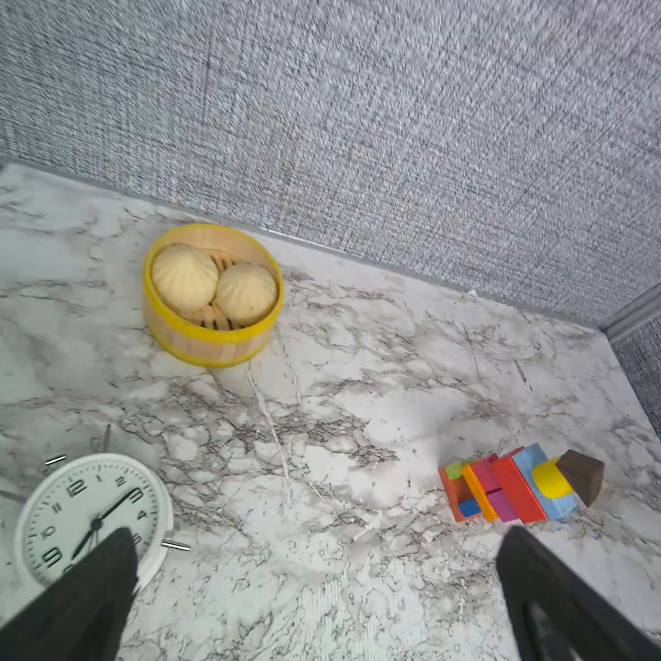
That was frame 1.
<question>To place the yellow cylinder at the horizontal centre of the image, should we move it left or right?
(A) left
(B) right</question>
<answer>A</answer>
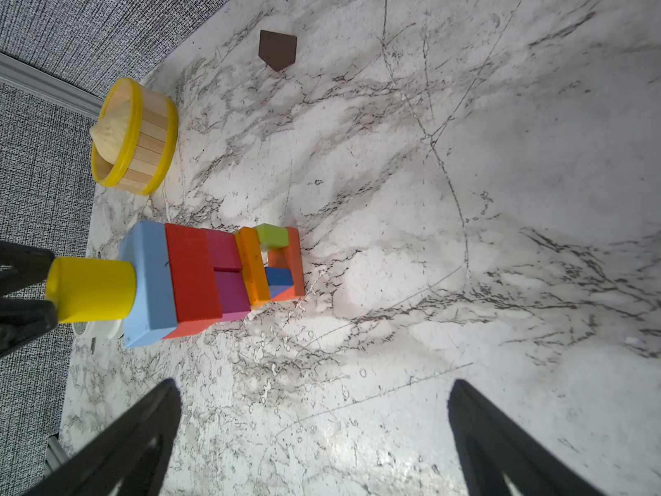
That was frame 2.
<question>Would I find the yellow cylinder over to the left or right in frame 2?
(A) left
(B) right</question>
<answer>A</answer>
